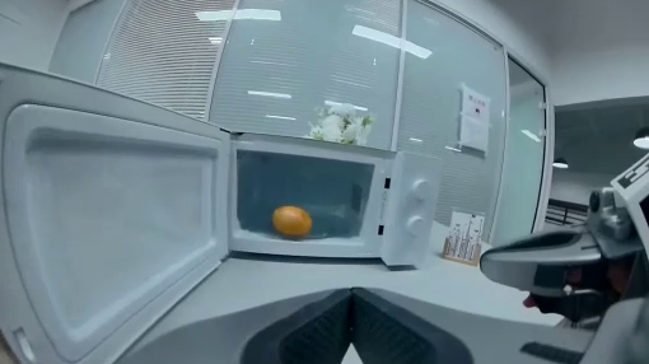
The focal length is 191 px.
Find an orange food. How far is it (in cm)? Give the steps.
Position in the image: (291, 221)
Edge pixels: (273, 221), (311, 221)
Size in the image = 311 - 273 = 38 px
Actual size ~ 8.0 cm
Depth = focal length * actual size / size in the image = 191 * 8.0 / 38 = 40.2 cm
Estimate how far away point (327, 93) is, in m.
0.997
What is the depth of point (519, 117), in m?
1.525
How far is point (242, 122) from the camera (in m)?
0.919
